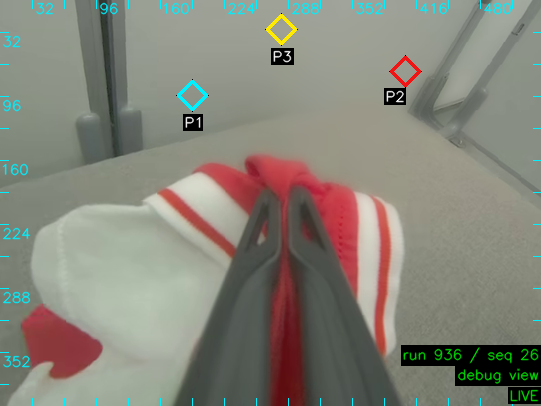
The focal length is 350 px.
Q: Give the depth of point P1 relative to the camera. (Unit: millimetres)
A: 661 mm
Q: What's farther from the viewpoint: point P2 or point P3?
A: point P2
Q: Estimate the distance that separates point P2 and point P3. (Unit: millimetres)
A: 509 mm
